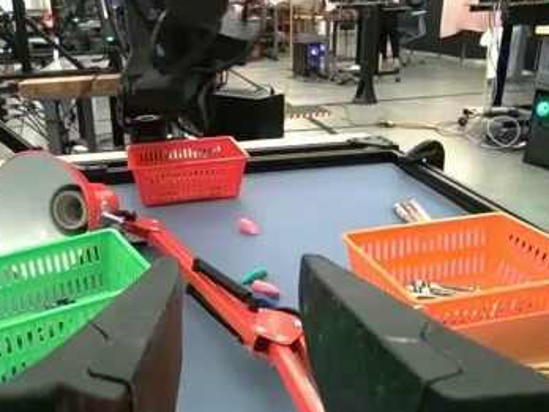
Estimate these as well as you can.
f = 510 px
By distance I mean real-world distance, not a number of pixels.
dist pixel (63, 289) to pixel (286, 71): 490.0 centimeters
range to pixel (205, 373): 35.2 centimeters
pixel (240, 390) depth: 33.9 centimeters
